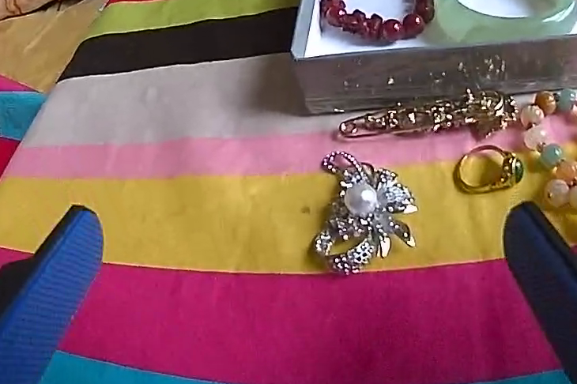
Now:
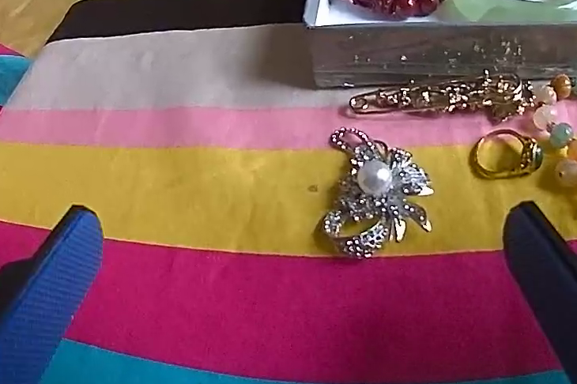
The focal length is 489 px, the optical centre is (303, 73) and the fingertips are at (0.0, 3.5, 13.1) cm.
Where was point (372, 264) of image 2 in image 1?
[360, 278]
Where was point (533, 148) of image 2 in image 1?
[513, 162]
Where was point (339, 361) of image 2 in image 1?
[330, 369]
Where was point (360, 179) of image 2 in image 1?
[347, 200]
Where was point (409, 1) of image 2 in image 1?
[395, 25]
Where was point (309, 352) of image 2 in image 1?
[303, 361]
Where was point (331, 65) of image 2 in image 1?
[322, 92]
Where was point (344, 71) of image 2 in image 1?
[334, 98]
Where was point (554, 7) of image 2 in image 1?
[537, 21]
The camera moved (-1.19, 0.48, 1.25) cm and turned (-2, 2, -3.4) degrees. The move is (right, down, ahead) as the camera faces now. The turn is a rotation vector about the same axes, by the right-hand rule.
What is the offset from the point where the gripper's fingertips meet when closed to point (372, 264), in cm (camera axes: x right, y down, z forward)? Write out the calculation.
Same point in image 1: (360, 278)
Lens distortion: noticeable, but triangulation still works here
Without the rotation = (360, 278) rotated by (2, -2, 3.4) degrees = (331, 260)
Disparity in x = 331 - 372 = -41 px
Pixels from centre = 331 - 303 = 28 px
Depth = (focal length · move right - pixels from centre · move ahead) / disparity = (489 · (-1.19) - 28 · 1.25) / (-41) = (-581.91 - 35) / (-41) = -616.91 / (-41) = 15.0 cm
Right of the camera ≈ 2.2 cm
Down from the camera ≈ 6.2 cm
From the fingertips = (right, down, depth) - fingertips = (2.2, 6.2, 15.0) - (0.0, 3.5, 13.1) = (2.2, 2.7, 1.9) cm
Between the fingers? no
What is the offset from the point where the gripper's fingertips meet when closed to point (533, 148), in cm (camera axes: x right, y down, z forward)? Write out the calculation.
Same point in image 1: (513, 162)
Lens distortion: too large to triangulate
Depth ≈ 15.8 cm
Right of the camera ≈ 8.1 cm
Down from the camera ≈ 2.7 cm
From the fingertips = (right, down, depth) - fingertips = (8.1, 2.7, 15.8) - (0.0, 3.5, 13.1) = (8.1, -0.8, 2.7) cm
Between the fingers? no
